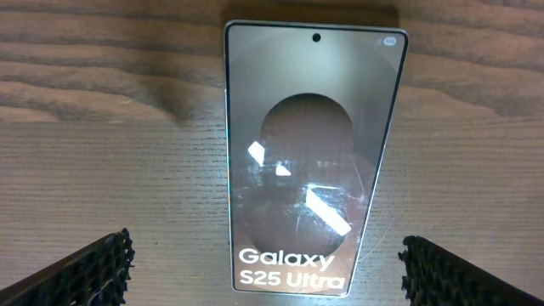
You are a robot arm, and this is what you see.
> For the TCP to reach the phone at (314, 72), what translation is needed in the TCP frame?
(a) 18 millimeters right; 51 millimeters down; 52 millimeters forward (b) 18 millimeters right; 51 millimeters up; 52 millimeters forward
b
